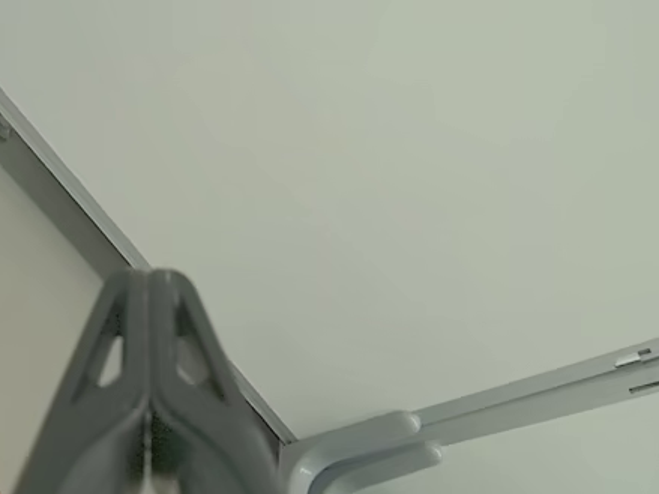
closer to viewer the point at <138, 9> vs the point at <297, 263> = the point at <138, 9>
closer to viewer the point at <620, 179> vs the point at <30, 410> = the point at <30, 410>
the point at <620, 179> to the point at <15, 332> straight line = 601mm
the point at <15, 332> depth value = 698mm
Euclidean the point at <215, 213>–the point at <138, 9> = 233mm
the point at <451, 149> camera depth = 756mm
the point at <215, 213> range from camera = 793mm
